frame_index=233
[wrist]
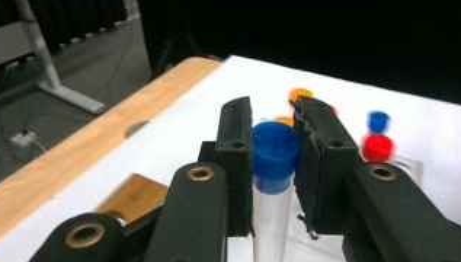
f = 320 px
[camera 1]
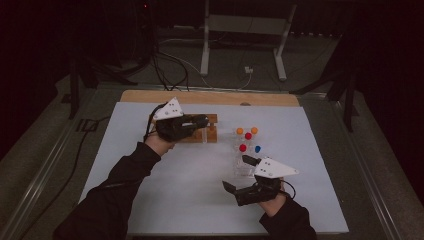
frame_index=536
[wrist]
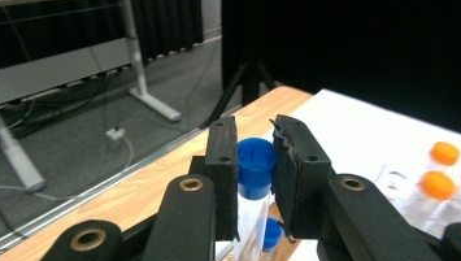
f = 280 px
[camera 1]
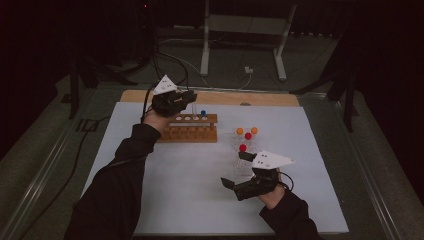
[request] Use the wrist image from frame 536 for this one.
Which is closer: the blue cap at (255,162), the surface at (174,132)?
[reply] the blue cap at (255,162)
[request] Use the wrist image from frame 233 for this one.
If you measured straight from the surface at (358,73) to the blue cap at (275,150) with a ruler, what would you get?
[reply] About 106.4 cm, straight-line.
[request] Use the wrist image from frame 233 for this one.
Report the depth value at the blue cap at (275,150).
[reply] It's 8.9 cm away.
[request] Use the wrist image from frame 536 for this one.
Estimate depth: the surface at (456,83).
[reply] Its depth is about 86.0 cm.
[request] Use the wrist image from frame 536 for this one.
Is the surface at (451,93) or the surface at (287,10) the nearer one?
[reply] That would be the surface at (451,93).
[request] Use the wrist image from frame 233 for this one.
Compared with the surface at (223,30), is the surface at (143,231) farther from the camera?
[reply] no
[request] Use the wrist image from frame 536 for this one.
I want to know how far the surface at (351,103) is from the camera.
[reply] The surface at (351,103) sits about 54.5 cm away.
